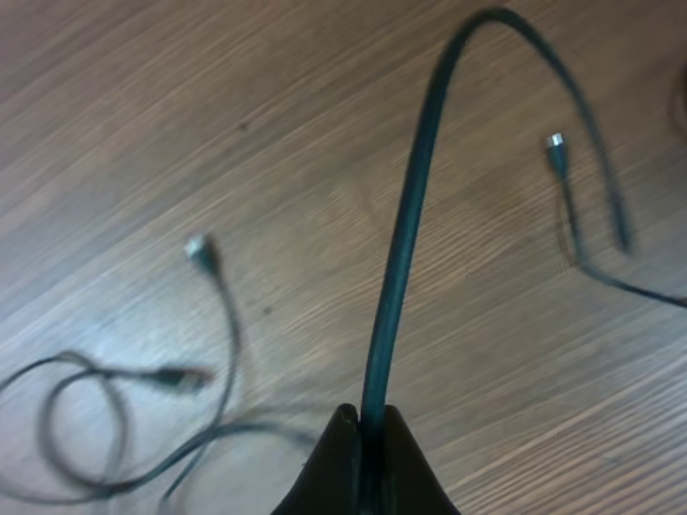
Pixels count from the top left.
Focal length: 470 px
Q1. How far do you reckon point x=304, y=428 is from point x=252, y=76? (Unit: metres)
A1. 0.249 m

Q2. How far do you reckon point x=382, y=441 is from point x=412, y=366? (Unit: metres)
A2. 0.245 m

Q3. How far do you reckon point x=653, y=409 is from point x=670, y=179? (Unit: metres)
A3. 0.153 m

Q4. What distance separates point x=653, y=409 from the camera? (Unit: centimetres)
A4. 29.6 cm

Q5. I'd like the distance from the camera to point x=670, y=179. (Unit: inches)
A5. 11.3 in

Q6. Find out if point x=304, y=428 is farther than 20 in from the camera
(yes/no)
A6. no

